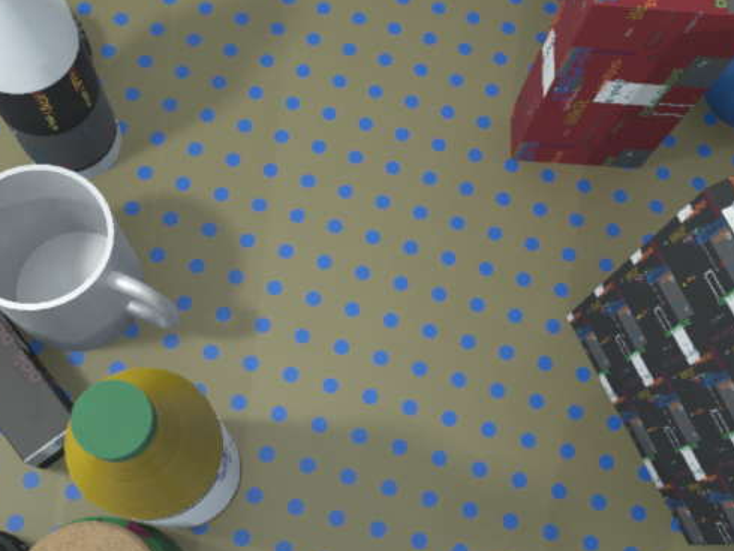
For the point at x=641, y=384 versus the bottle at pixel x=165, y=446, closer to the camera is the bottle at pixel x=165, y=446.
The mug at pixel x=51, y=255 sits 563 mm from the camera.
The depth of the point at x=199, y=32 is 626 mm.
